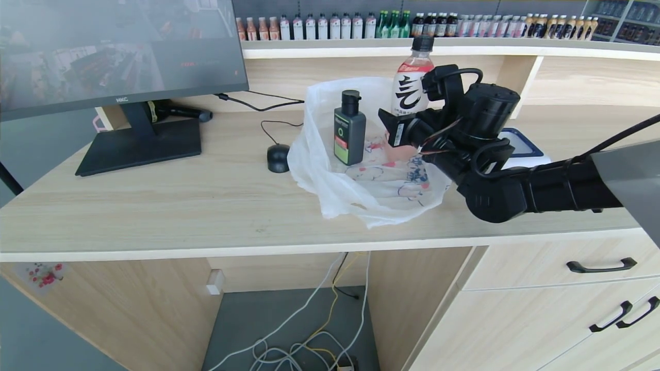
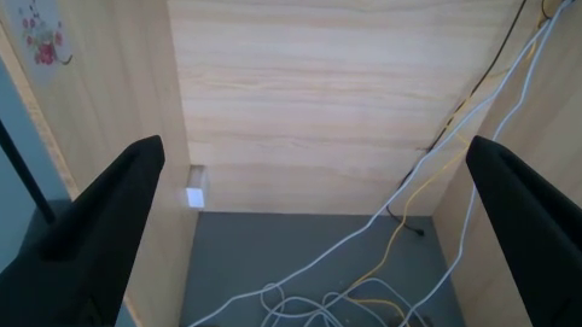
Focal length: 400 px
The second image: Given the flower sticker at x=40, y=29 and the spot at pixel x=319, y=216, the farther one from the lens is the spot at pixel x=319, y=216.
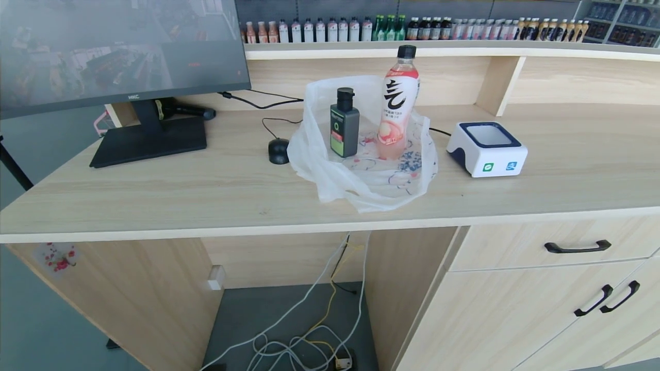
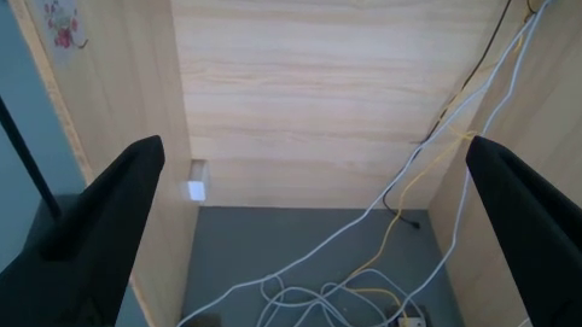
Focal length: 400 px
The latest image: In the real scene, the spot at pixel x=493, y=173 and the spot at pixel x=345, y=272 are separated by 1.029 m, point to point.
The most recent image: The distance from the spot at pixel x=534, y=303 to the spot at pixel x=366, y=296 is 1.029 m.
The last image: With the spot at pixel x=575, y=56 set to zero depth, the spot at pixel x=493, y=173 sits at -0.608 m.
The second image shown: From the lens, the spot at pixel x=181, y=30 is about 0.776 m away.
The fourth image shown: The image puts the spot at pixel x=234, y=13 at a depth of 0.801 m.
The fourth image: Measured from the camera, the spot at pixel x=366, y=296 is 1.066 m away.
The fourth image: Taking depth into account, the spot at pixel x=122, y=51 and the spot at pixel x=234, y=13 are 0.327 m apart.
